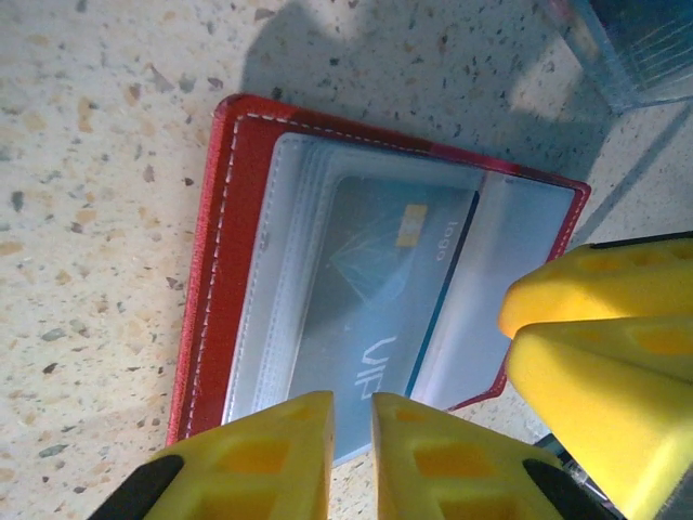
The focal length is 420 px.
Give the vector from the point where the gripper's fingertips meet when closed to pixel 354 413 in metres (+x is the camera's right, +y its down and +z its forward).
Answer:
(0.001, 0.011, 0.030)

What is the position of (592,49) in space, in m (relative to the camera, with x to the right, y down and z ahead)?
(0.083, -0.071, 0.141)

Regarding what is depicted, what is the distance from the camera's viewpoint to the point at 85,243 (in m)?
0.071

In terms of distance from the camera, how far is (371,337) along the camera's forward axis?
0.371 feet

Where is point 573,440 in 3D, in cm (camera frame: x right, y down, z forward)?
(4.9, 3.9, 9.0)

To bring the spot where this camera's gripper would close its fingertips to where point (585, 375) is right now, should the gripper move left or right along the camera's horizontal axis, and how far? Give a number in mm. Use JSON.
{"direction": "right", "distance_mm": 48}

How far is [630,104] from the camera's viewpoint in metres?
0.167

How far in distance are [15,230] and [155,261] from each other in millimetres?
22

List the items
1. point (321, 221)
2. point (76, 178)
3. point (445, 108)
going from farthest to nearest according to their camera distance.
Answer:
point (445, 108), point (321, 221), point (76, 178)

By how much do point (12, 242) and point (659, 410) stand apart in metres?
0.112

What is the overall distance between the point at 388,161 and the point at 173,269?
0.049 meters

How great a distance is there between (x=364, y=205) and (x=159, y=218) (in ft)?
0.134

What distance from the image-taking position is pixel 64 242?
0.069 metres

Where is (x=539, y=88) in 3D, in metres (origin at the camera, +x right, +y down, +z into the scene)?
(0.062, -0.055, 0.135)

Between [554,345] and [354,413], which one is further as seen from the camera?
[354,413]

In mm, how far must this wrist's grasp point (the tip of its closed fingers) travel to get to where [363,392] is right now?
29

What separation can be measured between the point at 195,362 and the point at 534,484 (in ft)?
0.212

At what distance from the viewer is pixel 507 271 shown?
0.507 feet

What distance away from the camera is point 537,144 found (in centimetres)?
14.9

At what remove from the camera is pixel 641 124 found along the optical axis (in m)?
0.201

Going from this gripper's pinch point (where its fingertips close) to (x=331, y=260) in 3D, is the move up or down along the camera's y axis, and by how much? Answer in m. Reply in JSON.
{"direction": "up", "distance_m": 0.034}

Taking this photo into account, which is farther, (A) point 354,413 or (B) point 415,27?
(A) point 354,413

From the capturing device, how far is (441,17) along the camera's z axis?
0.322ft

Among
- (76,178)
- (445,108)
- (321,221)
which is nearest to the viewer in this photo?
(76,178)

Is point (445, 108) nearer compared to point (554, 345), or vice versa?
point (554, 345)

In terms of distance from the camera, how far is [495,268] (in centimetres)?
14.8

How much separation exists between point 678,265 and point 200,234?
11.9 cm
